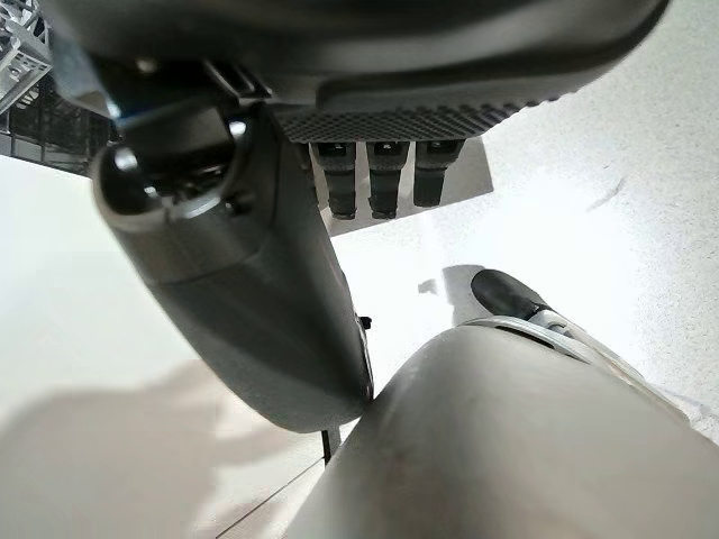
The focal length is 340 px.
how far behind the spot at pixel column 281, row 104, depth-wise, is the spot at pixel column 389, row 250 (millimetres)? A rough figure will do.
626mm
Can you tell me whether the spot at pixel column 485, row 446 or the spot at pixel column 590, row 451 is closer to the camera?
the spot at pixel column 485, row 446
From the camera, how far is the spot at pixel column 497, row 165 (millimetres)? A rough figure will do.
628mm
Please estimate how far the spot at pixel column 497, row 165 lies from the spot at pixel column 485, row 446. [millimetres] A rough figure will do.
633mm
